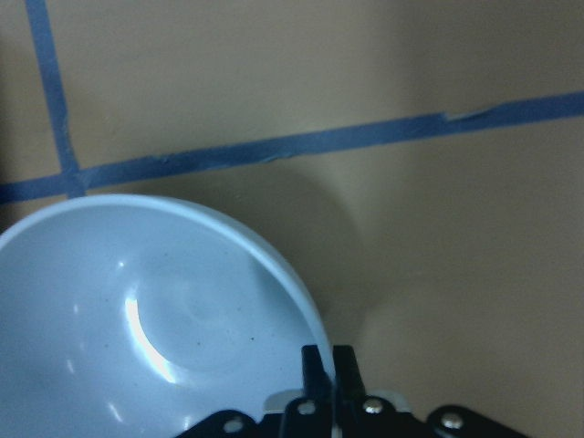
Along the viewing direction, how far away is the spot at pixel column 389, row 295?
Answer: 7.9 in.
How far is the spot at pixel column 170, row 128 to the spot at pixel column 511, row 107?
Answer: 5.8 in.
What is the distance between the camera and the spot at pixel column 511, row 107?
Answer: 6.9 in.
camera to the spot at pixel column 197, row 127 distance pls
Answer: 7.5 in.
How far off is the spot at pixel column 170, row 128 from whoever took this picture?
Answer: 7.6 in.
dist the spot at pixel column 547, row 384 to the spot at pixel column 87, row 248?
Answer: 8.7 in.
